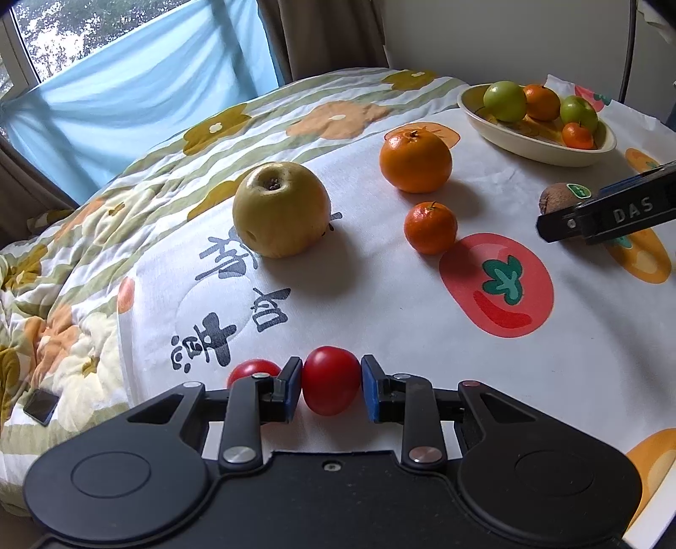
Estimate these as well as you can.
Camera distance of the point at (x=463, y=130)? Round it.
The depth is 31 cm.

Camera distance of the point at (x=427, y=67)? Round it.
The depth is 106 cm.

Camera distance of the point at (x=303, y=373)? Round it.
The depth is 14 cm.

